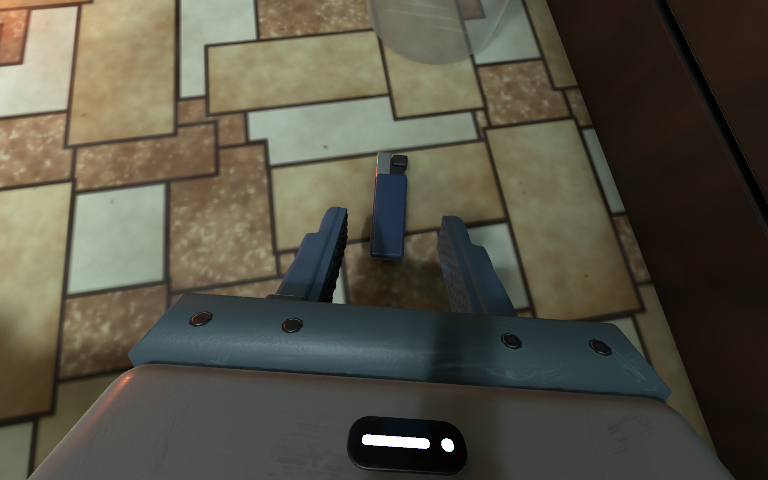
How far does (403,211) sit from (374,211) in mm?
21

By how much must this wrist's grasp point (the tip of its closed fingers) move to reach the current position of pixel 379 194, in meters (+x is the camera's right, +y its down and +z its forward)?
(-0.008, -0.026, 0.058)

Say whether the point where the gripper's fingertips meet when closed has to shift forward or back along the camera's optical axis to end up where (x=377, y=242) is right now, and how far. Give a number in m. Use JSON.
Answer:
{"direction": "forward", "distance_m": 0.049}

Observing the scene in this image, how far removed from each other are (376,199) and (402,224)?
0.026 meters

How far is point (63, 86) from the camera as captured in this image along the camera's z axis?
24.9cm

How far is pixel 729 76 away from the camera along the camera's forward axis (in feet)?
0.523

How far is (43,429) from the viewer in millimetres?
189

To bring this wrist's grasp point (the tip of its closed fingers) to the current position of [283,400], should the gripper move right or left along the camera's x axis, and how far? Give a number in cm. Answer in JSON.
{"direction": "left", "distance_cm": 2.3}

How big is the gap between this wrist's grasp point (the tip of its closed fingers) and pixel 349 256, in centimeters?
6.8

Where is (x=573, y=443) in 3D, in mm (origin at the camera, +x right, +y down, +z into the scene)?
(32, 34, 51)

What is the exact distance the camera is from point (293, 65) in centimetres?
26.1

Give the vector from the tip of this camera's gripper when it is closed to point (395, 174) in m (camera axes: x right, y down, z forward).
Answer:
(0.003, -0.042, 0.063)

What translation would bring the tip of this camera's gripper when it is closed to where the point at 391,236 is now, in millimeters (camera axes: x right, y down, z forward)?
(0, 4, 50)

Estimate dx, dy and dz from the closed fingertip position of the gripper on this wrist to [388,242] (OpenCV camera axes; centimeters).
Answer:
(-0.2, 0.8, 4.9)

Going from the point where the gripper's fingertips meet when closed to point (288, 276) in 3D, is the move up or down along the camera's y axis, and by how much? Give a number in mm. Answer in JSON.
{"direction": "down", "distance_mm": 19}

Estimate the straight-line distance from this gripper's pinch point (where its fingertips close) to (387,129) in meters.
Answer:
0.119

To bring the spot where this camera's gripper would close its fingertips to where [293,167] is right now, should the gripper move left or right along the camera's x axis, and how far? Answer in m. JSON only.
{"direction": "left", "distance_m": 0.075}

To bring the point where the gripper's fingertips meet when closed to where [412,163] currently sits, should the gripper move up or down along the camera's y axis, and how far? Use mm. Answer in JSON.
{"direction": "up", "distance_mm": 54}

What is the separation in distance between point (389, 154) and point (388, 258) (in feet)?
0.259

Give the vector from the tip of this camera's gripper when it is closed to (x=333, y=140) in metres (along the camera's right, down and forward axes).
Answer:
(-0.045, -0.073, 0.081)
